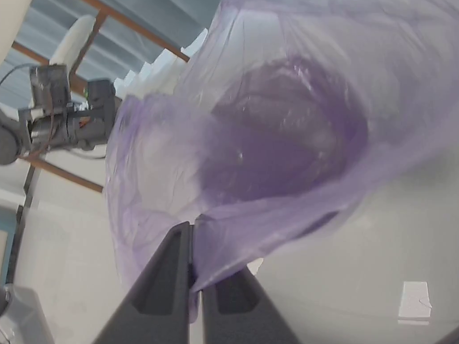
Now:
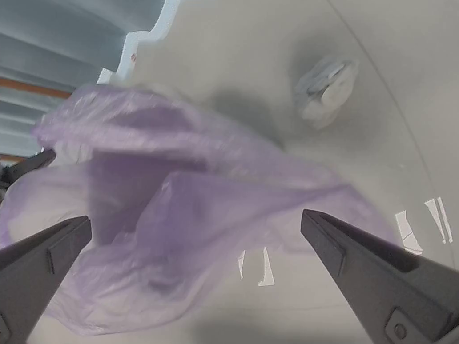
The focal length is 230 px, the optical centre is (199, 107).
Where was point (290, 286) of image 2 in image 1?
[333, 284]
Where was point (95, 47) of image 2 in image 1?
[208, 9]
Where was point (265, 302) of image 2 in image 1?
[302, 292]
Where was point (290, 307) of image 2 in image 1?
[324, 304]
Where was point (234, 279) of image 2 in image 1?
[280, 262]
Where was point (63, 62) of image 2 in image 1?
[171, 14]
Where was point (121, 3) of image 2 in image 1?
out of view
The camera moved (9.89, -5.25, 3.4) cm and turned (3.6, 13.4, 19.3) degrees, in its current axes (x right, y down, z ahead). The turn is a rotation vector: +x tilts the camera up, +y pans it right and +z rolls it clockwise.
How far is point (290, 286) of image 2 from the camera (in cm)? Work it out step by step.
In image 1: (333, 284)
Lens distortion: too large to triangulate
Estimated depth ≈ 30.5 cm
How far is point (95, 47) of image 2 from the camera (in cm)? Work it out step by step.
In image 1: (208, 9)
Lens distortion: too large to triangulate
Estimated depth ≈ 72.4 cm
